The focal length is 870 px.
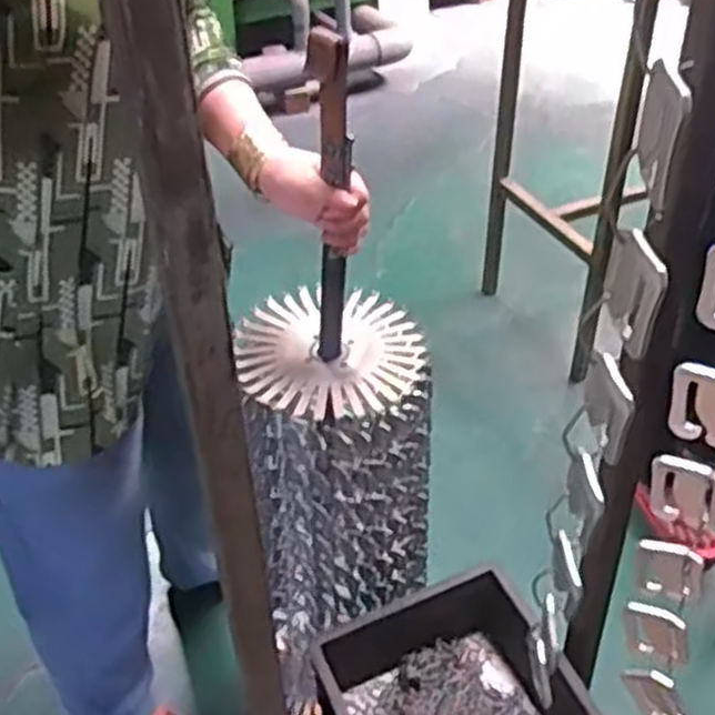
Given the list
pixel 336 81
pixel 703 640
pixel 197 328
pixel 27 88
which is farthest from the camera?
pixel 703 640

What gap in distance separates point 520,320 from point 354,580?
1238 mm

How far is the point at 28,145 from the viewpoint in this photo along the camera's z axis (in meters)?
0.66

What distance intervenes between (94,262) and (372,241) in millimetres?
1637

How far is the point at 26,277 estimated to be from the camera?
714mm

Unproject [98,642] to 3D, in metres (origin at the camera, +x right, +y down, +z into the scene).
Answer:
(-0.313, 0.343, 1.102)

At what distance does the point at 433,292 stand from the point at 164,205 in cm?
191.4

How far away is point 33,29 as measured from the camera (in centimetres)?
60.9

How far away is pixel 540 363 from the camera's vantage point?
2012 millimetres

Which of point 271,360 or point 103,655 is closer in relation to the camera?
point 271,360

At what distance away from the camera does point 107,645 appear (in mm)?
1117

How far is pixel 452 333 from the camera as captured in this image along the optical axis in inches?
85.58

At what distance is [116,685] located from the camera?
1.27 metres

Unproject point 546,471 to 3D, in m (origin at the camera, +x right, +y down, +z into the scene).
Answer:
(0.378, 0.226, 1.740)

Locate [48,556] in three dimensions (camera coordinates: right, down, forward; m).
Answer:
(-0.333, 0.214, 0.980)

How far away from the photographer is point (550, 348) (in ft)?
6.76

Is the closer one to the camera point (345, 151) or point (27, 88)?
point (27, 88)

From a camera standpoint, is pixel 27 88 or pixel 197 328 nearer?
pixel 197 328

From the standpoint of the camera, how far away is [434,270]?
2.38 meters

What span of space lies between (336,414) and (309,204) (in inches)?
8.56

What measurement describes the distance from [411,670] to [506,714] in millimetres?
140

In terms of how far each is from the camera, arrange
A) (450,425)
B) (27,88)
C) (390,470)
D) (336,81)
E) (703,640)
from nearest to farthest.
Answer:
(27,88)
(336,81)
(390,470)
(703,640)
(450,425)

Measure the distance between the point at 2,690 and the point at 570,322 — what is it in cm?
139.5
